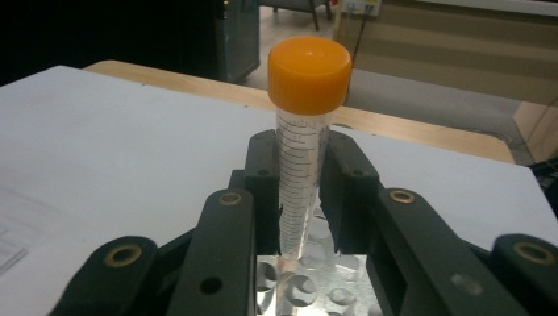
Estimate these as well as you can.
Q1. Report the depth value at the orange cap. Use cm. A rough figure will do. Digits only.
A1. 7

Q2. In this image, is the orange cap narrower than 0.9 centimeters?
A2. No

